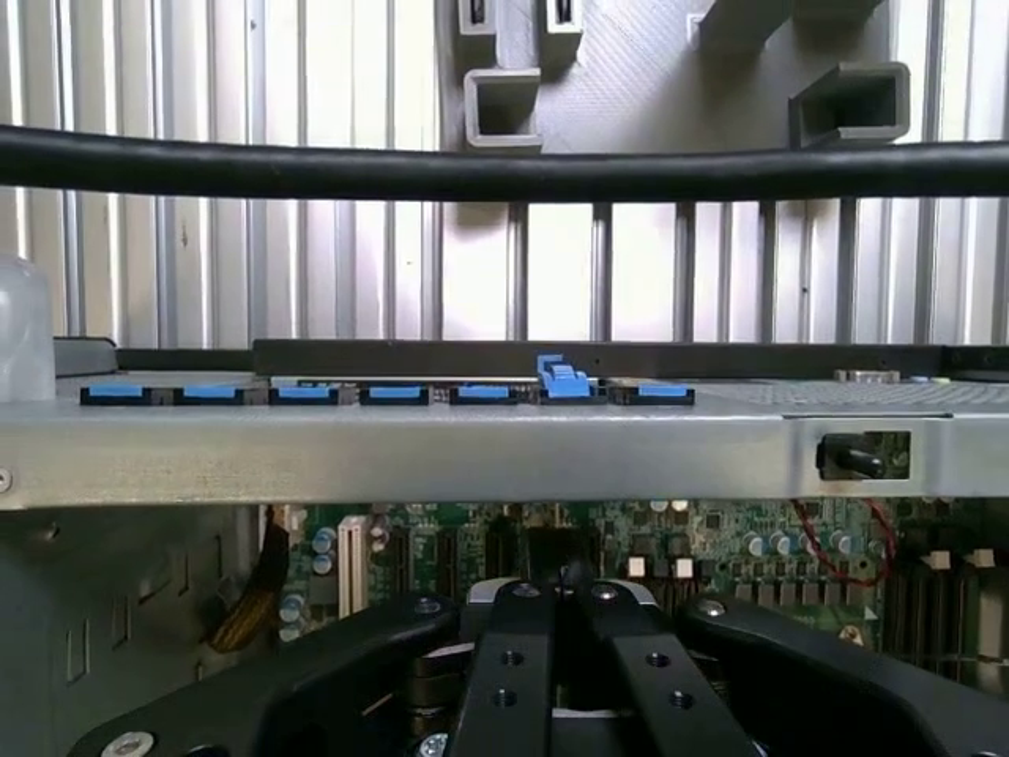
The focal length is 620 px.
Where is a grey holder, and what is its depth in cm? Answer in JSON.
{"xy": [856, 103], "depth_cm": 26.7}
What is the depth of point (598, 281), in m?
0.289
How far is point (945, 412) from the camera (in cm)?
12.6
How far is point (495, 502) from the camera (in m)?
0.119
